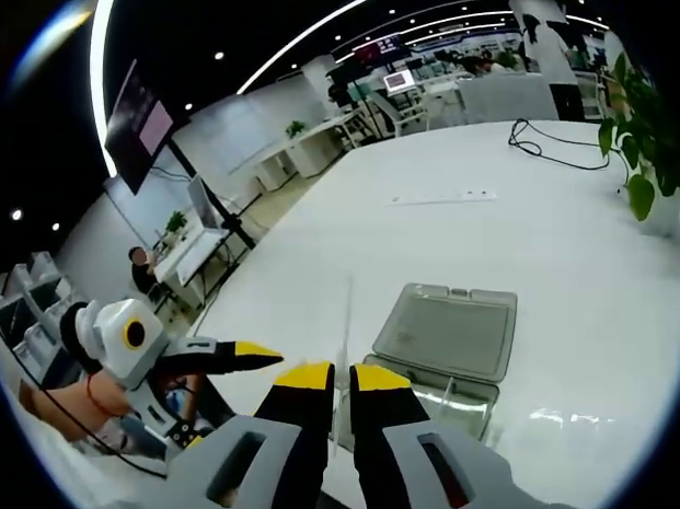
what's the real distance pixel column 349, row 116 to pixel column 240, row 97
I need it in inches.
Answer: I get 122.8 in.
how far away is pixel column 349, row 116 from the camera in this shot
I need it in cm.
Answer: Maybe 340.7 cm.
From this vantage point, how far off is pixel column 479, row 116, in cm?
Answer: Close to 74.2 cm.
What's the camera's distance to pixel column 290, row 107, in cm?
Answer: Roughly 516.6 cm from the viewpoint.
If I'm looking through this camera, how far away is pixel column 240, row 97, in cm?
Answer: Close to 431.6 cm.
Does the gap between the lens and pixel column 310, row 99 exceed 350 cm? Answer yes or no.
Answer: Yes
